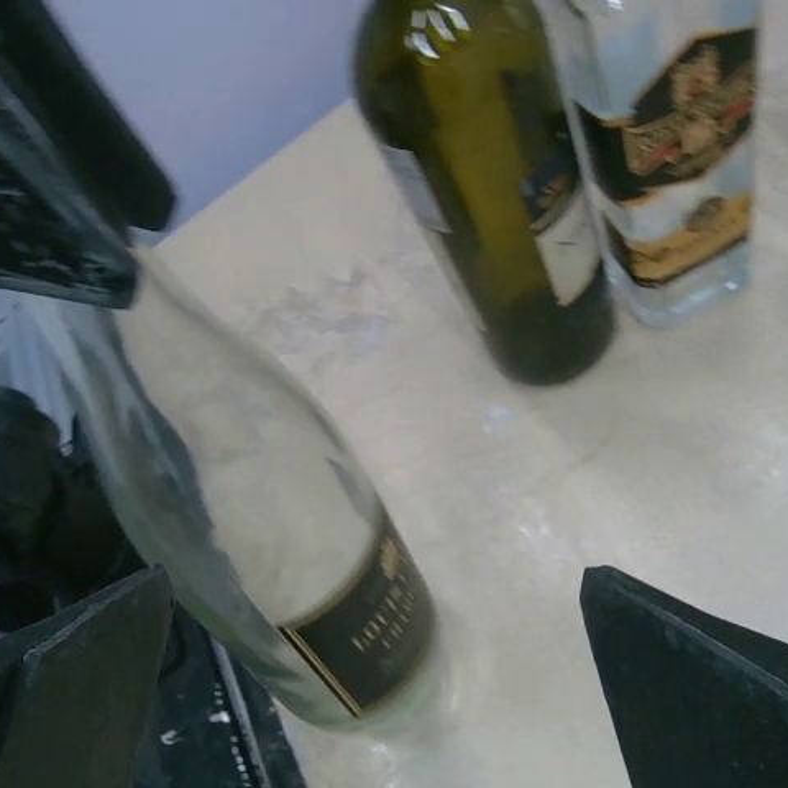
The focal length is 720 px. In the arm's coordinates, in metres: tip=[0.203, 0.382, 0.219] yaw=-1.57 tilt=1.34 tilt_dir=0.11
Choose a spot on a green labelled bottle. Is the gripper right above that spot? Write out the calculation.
Green labelled bottle: pixel (453, 64)
Going straight down, the gripper lands at: (571, 728)
Gap right in the image: about 0.027 m (measured in the arm's xy plane; from this camera angle, the point appears left of the landing spot)
Gap up in the image: about 0.172 m
Image right, in the arm's axes = (cos(yaw), sin(yaw)) = (cos(-1.57), sin(-1.57)) = (0.001, -1.000)
Image up, in the arm's axes = (-sin(yaw), cos(yaw)) = (1.000, 0.001)
Move = gap right * image right + gap up * image up = 0.027 * (0.001, -1.000) + 0.172 * (1.000, 0.001) = (0.172, -0.027) m
New position = tip + move = (0.203, 0.382) + (0.172, -0.027) = (0.375, 0.355) m
Length of the move = sqrt(0.172^2 + (-0.027)^2) = 0.174 m
Lined up (within 0.02 m)? 0.174 >= 0.02, so no
